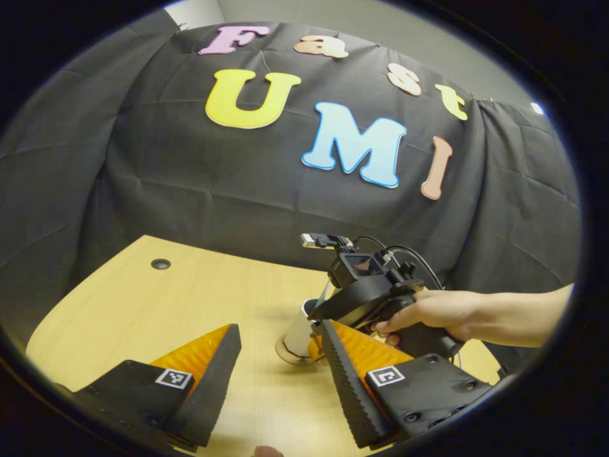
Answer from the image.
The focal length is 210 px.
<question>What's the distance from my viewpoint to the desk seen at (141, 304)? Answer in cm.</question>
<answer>roughly 30 centimetres</answer>
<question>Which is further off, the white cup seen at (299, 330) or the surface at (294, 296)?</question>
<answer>the surface at (294, 296)</answer>
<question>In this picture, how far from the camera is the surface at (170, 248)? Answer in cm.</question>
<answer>roughly 59 centimetres</answer>
